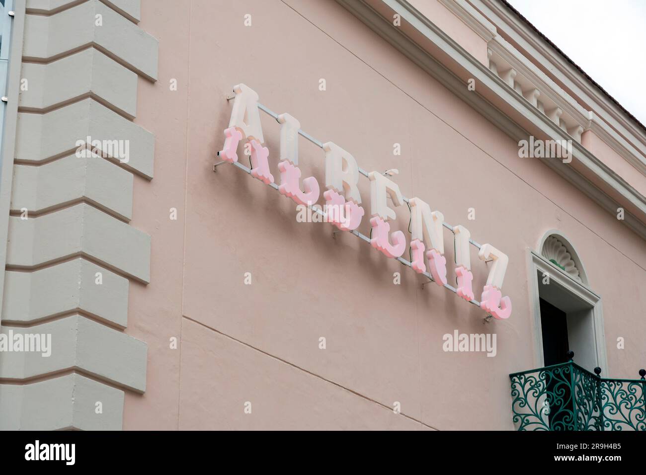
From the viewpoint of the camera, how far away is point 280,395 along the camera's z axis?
10.5 metres

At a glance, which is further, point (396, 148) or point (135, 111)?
point (396, 148)

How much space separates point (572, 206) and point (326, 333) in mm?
6871

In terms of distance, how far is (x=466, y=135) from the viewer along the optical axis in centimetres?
1501

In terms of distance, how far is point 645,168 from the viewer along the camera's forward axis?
19.4 m

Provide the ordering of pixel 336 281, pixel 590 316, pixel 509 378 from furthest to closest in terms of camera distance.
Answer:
pixel 590 316 → pixel 509 378 → pixel 336 281

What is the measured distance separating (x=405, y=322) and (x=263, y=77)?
10.5 feet

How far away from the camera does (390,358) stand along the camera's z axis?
1209 centimetres

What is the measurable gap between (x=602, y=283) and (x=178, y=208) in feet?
29.3

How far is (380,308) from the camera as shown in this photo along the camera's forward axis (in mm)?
12234

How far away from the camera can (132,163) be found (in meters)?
9.77

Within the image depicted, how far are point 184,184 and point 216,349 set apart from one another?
1581mm

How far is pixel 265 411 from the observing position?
10.2m

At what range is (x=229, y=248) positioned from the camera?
10508mm

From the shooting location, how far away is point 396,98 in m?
13.9

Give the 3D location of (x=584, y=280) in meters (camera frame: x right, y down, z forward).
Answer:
(3.96, 0.66, 16.58)

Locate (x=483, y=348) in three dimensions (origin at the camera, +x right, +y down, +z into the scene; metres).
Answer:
(2.01, 1.39, 13.72)

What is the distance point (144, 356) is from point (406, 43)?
6646 millimetres

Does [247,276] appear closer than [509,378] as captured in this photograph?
Yes

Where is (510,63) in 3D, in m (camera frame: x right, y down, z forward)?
(2.78, -2.58, 16.22)

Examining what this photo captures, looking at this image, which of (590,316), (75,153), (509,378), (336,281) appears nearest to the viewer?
(75,153)

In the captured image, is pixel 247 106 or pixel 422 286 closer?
pixel 247 106

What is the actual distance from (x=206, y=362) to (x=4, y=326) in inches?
73.1
